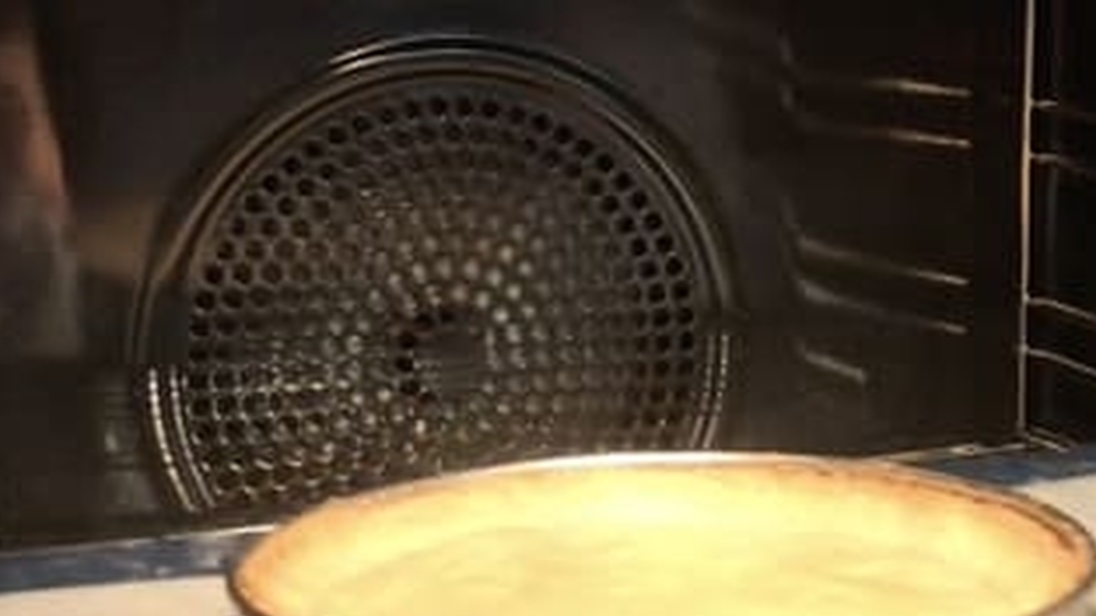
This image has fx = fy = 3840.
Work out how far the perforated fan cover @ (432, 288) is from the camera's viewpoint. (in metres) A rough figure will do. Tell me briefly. It's 1.2 m away.
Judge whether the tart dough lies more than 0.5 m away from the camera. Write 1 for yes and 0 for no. 1
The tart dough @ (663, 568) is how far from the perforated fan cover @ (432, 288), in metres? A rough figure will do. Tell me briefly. About 0.2 m, straight-line.
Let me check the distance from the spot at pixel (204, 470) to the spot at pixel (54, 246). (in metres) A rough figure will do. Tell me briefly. That's roughly 0.1 m.
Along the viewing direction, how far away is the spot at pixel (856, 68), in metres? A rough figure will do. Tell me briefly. About 1.3 m from the camera.
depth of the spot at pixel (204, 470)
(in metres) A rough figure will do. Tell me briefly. Looks like 1.2 m.
